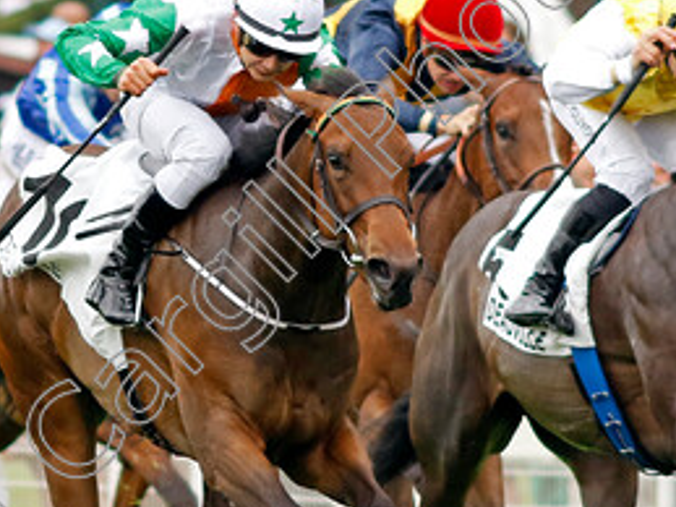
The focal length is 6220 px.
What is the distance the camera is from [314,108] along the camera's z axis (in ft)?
49.4

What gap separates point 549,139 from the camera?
18025 mm

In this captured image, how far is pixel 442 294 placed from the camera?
1733 cm

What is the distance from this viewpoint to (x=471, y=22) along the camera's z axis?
18.6 m

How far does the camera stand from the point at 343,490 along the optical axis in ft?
51.3

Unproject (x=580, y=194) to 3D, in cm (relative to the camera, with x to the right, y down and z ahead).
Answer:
(64, -15, 1643)

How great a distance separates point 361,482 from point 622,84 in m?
1.42

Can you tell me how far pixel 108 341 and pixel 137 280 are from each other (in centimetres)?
27

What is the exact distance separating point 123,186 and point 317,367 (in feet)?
3.99

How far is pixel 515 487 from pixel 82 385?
511cm

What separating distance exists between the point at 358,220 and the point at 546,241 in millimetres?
1880

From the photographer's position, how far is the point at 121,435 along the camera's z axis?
658 inches

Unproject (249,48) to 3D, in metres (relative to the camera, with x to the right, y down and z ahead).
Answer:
(-0.22, -0.51, 15.59)

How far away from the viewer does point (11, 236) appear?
1720cm

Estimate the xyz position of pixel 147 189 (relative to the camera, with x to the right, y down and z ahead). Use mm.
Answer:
(-492, -165, 16071)

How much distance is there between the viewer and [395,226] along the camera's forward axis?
1434 centimetres

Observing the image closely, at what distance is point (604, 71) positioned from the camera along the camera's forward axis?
53.7 ft

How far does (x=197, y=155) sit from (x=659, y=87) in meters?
1.32
